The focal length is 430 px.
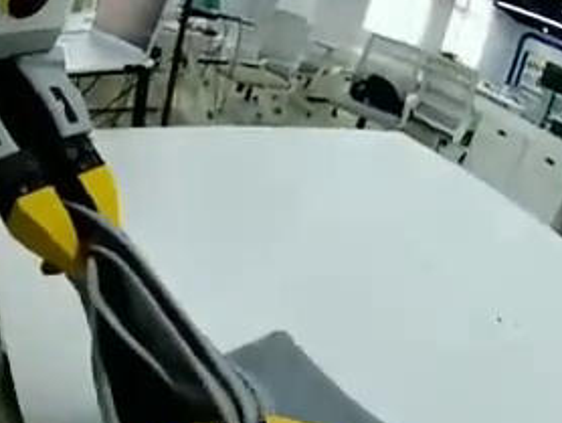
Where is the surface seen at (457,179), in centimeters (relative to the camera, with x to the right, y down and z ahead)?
(47.9, -8.9, 108.8)

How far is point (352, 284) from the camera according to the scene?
547 millimetres

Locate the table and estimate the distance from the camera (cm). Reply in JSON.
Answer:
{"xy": [474, 345], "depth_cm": 49.6}

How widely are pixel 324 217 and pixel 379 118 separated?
7.410 feet

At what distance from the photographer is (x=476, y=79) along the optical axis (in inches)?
107.34

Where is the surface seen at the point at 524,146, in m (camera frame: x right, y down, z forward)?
(1.632, -0.438, 2.509)

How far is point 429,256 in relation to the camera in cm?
67.1

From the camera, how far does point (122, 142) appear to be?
74.8 centimetres

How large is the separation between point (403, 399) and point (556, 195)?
2.564 m

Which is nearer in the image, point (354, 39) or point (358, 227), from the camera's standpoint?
point (358, 227)

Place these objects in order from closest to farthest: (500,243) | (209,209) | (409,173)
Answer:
(209,209), (500,243), (409,173)

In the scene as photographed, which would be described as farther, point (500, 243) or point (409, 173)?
point (409, 173)

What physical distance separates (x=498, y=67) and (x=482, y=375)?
7.436 m

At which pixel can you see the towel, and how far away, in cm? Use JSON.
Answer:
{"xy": [150, 345], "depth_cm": 14.5}

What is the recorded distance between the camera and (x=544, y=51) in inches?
232.76

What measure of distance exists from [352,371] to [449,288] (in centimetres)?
26.5

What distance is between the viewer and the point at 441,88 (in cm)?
288.8

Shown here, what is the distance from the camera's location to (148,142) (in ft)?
2.554

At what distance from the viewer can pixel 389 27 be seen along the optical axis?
5456 millimetres
